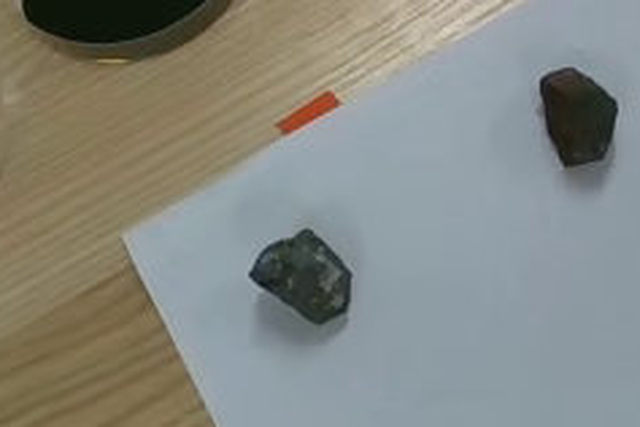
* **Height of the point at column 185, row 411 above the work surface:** 0.00 metres
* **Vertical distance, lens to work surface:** 0.29 metres
